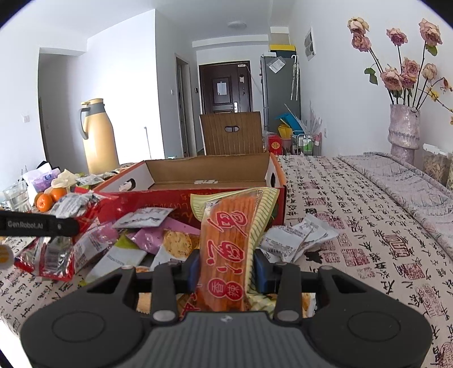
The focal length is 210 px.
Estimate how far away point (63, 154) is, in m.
3.015
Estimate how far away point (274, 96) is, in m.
2.741
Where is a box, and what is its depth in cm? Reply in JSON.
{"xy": [158, 198], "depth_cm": 29.5}
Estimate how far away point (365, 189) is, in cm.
42.7
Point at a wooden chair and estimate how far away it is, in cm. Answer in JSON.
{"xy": [232, 133], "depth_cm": 127.2}
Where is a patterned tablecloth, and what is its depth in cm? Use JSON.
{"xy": [354, 226], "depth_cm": 29.1}
